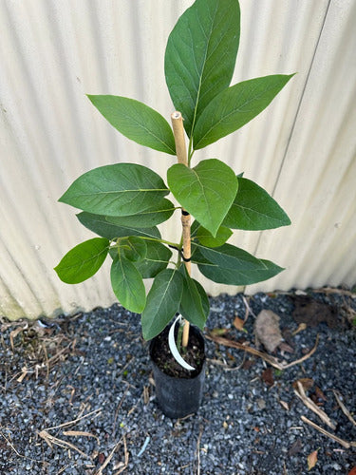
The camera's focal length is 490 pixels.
Of the black plastic nursery pot and the green leaf at (116, 190), the one in front from the camera's view is the green leaf.
A ruler laid along the black plastic nursery pot would read about twenty-one centimetres.
The actual length of the green leaf at (116, 190) is close to sixteen centimetres.
